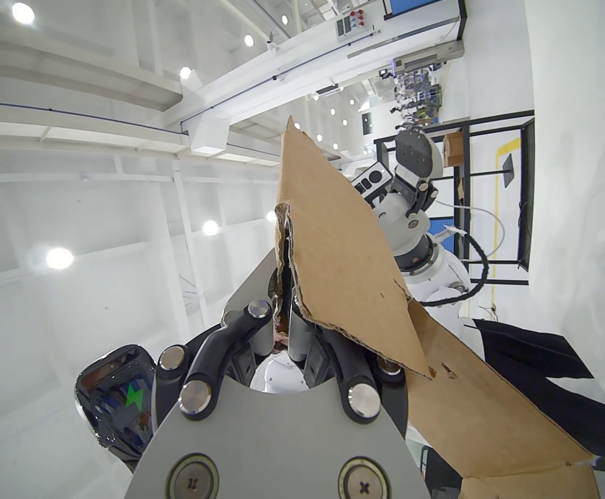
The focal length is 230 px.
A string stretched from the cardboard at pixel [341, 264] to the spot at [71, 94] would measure 3.69 m.
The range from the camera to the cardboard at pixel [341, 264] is 0.09 m.
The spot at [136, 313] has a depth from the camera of 2.86 m.
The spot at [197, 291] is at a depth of 3.36 m.
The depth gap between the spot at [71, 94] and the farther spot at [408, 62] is 0.73 m.
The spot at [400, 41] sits 2.64 m from the camera.
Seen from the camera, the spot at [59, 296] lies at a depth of 2.30 m.
